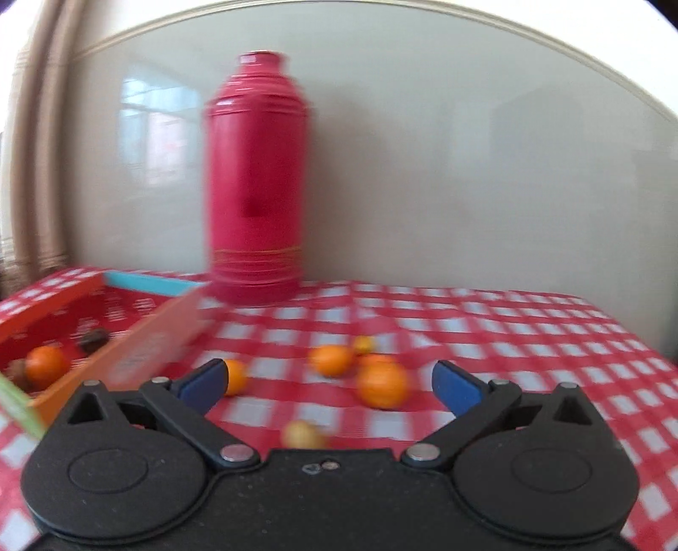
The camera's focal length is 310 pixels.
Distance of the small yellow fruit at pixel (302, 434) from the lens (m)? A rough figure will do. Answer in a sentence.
The small yellow fruit at pixel (302, 434) sits 0.19 m from the camera.

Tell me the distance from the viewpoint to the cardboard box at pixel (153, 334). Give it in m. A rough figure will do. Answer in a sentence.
By my estimate, the cardboard box at pixel (153, 334) is 0.26 m from the camera.

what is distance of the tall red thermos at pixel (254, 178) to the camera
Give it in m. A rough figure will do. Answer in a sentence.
The camera is separated from the tall red thermos at pixel (254, 178) by 0.37 m.

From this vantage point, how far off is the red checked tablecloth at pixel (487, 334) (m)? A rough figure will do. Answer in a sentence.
The camera sees the red checked tablecloth at pixel (487, 334) at a depth of 0.38 m.

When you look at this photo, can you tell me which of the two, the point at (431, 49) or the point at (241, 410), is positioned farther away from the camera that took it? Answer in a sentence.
Depth comparison of the point at (431, 49) and the point at (241, 410): the farther is the point at (431, 49).

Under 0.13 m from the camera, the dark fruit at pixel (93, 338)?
no

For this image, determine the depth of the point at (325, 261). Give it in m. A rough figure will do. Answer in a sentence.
The camera depth at the point at (325, 261) is 0.57 m.

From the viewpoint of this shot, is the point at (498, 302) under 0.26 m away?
no

